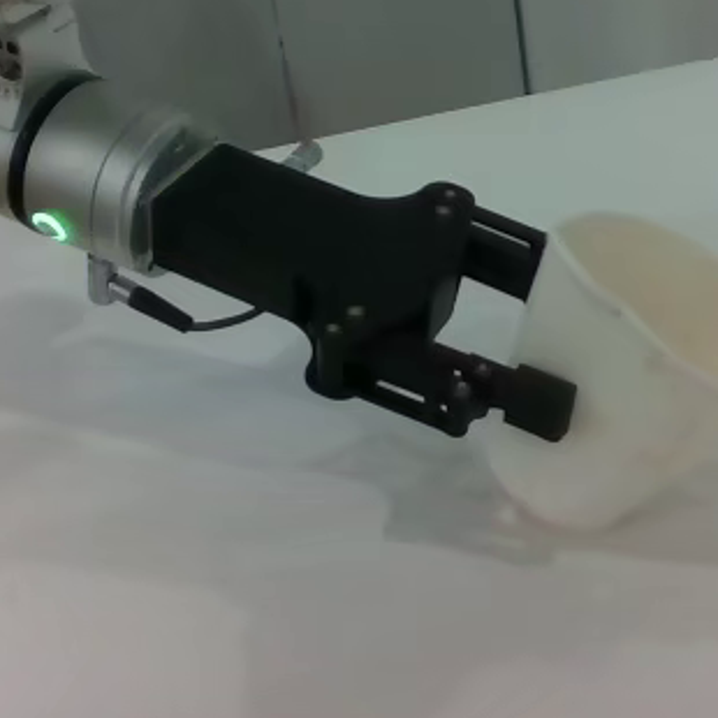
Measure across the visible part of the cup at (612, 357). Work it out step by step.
Real size: about 7.3 cm
Edge pixels: (542, 255), (687, 467)
Size in the image = sqrt((687 - 542)^2 + (467 - 255)^2) = 257 px
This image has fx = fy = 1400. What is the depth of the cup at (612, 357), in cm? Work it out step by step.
Depth = focal length * real size / size in the image = 1400 * 7.3 / 257 = 39.8 cm
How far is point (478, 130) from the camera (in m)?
0.763
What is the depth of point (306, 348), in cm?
56.8
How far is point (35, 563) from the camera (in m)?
0.457
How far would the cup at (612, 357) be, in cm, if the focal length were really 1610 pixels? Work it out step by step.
Depth = focal length * real size / size in the image = 1610 * 7.3 / 257 = 45.7 cm
